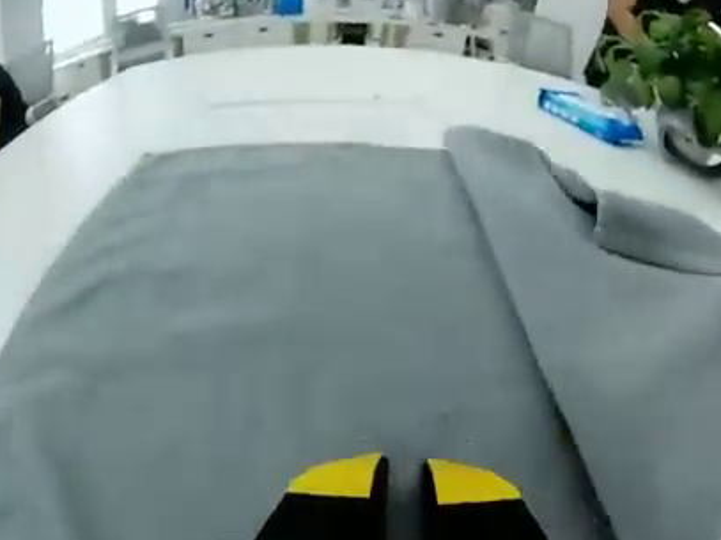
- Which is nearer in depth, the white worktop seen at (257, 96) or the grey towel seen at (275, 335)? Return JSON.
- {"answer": "grey towel"}
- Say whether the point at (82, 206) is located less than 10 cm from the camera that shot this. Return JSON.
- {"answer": false}
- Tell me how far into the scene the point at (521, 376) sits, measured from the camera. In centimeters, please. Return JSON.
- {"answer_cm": 14.5}
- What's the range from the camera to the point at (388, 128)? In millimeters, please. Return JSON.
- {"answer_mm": 363}
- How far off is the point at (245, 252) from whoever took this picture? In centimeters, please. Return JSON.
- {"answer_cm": 20.3}
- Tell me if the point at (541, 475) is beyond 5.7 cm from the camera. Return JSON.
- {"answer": true}
